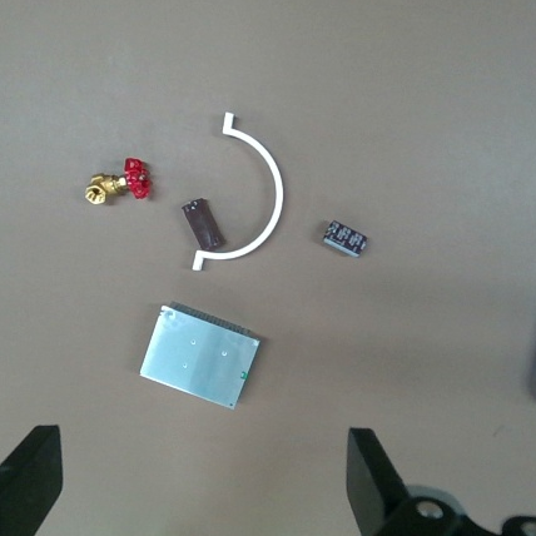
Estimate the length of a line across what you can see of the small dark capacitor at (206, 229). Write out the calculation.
True size: about 6.6 cm
Endpoints: (192, 200), (215, 248)
Size in pixels = sqrt((215 - 192)^2 + (248 - 200)^2) = 53 px
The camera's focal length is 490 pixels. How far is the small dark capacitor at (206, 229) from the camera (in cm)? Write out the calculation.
Distance from the camera = focal length * true size / size in pixels = 490 * 6.6 / 53 = 61.0 cm
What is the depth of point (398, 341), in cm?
63.8
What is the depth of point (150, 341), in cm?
61.8
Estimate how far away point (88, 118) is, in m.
0.62
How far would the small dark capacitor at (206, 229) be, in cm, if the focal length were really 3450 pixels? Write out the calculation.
Distance from the camera = focal length * true size / size in pixels = 3450 * 6.6 / 53 = 429.6 cm
